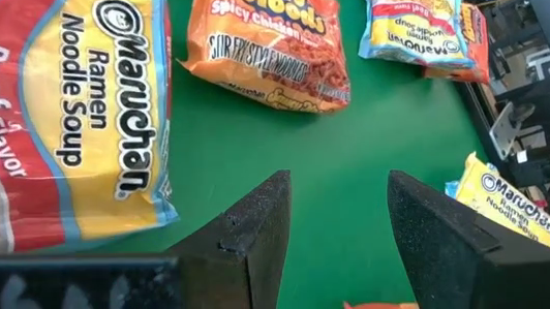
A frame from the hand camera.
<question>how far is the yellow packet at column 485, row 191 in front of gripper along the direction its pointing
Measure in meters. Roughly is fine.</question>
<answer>0.21</answer>
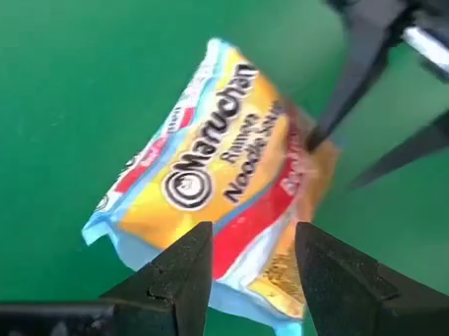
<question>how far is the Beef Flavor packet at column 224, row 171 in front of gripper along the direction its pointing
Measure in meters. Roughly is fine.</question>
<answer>0.06</answer>
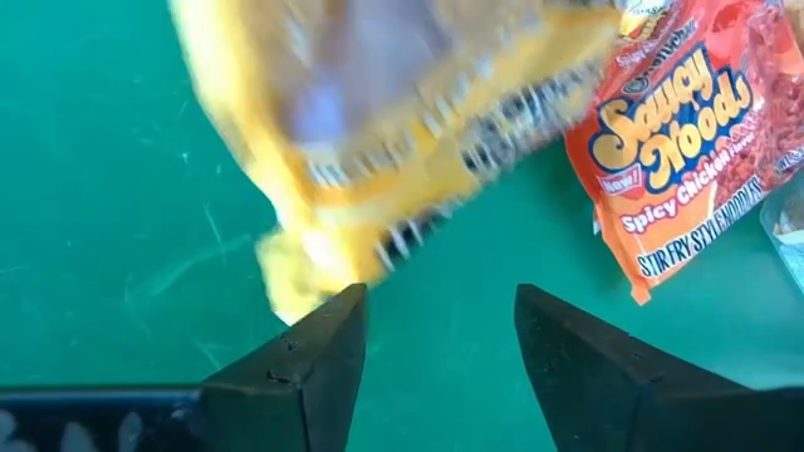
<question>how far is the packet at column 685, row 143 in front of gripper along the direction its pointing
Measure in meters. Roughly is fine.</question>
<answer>0.09</answer>
